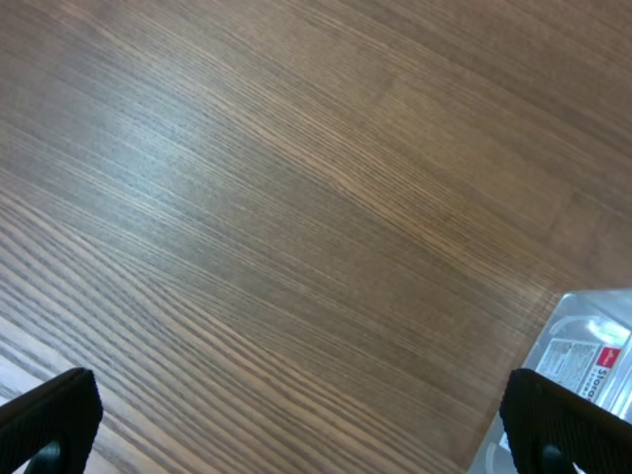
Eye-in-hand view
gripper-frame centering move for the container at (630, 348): right by 0.169 m and down by 0.075 m
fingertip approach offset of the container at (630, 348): 0.101 m
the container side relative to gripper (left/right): right
